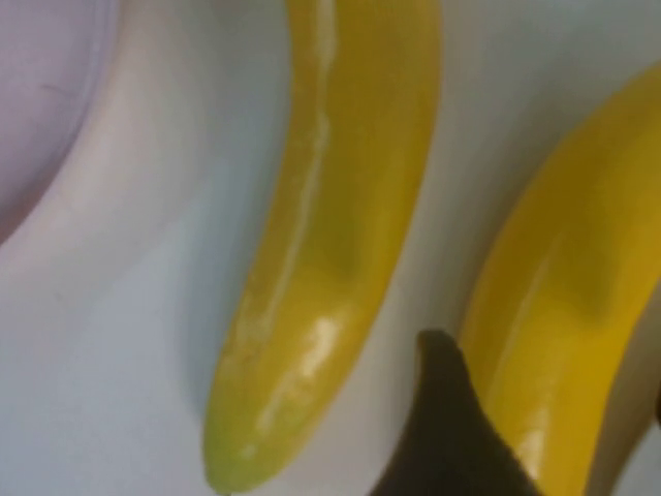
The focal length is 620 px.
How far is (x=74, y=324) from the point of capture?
0.196 metres

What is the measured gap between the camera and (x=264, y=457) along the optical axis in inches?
6.84

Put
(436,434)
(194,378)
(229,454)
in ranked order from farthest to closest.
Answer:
(194,378), (229,454), (436,434)

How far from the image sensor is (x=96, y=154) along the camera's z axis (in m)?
0.187

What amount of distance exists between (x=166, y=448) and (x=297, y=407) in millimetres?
56

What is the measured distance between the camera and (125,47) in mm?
181

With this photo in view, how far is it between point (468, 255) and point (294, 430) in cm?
7.3

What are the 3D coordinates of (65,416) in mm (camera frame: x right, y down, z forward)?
(-81, 52, 199)

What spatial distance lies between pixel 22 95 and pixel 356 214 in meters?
0.104

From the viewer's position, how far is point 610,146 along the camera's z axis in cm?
15.4

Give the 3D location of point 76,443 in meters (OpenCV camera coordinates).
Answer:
(-0.078, 0.060, 0.200)

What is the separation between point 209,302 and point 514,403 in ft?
0.306

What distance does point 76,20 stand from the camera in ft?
0.579

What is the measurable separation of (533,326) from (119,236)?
0.122m

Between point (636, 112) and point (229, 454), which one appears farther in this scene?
point (229, 454)

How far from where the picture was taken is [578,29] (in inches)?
7.07

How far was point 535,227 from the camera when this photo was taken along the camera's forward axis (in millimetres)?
159

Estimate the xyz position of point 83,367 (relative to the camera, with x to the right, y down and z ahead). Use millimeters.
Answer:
(-75, 35, 197)

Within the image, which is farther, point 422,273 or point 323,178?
point 422,273

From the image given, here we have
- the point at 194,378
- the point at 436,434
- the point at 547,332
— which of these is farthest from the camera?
the point at 194,378

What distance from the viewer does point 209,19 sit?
178 millimetres

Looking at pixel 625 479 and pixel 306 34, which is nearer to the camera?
pixel 306 34

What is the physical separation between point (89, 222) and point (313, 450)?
0.099 metres
